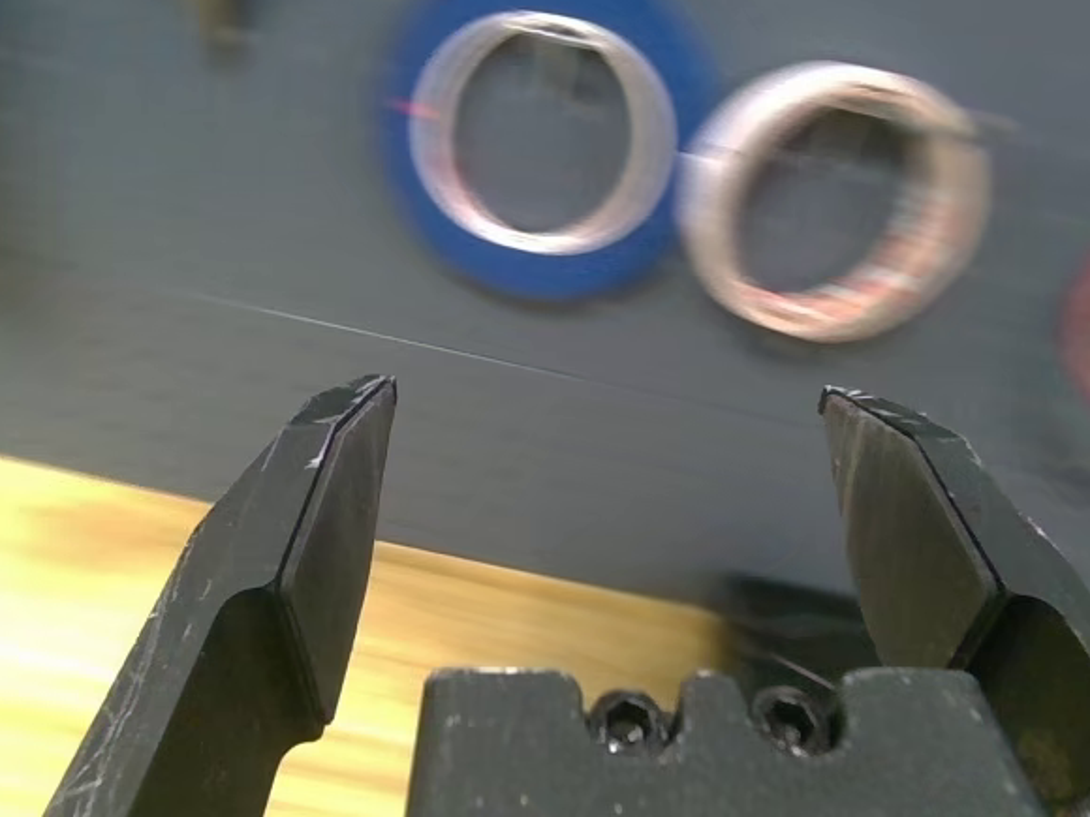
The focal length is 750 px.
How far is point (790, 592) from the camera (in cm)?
28.6
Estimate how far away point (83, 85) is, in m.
0.219
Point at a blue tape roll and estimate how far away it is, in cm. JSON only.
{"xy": [521, 273], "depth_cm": 22.9}
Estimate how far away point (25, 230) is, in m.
0.248
